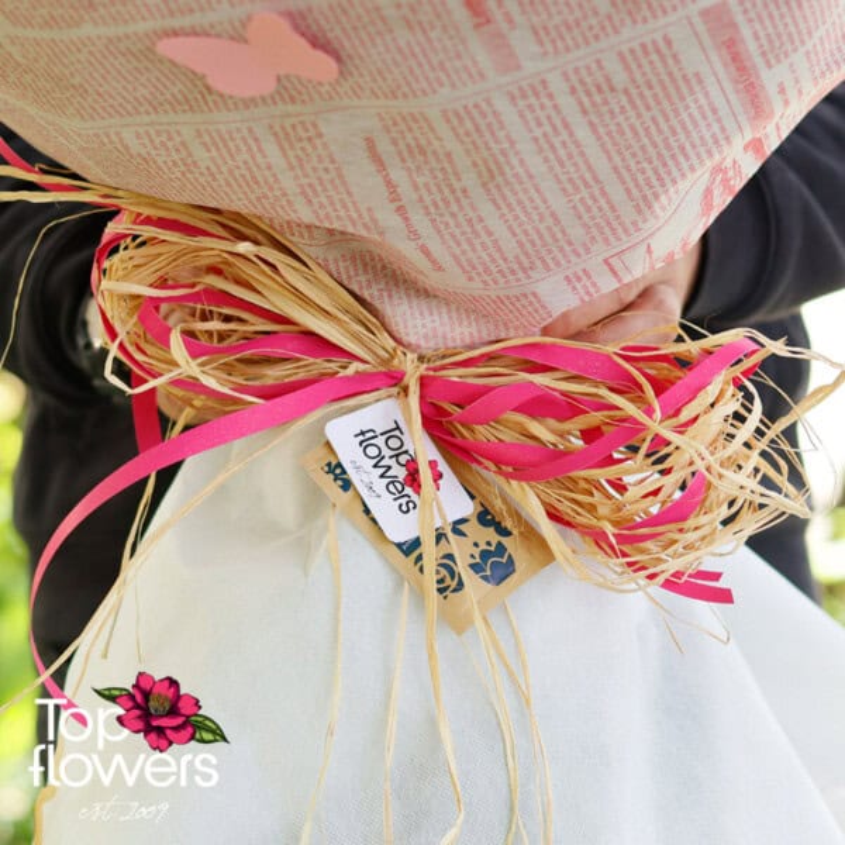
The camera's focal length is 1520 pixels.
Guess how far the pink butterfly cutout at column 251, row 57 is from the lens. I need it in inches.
Estimated at 25.5 in.
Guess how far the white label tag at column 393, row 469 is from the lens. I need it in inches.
Estimated at 31.2 in.
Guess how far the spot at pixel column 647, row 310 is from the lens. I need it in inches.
Estimated at 33.7 in.
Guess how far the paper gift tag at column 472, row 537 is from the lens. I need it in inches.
Estimated at 31.3 in.
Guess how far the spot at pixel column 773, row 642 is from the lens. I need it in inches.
Estimated at 34.7 in.
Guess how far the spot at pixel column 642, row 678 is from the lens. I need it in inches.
Estimated at 31.9 in.
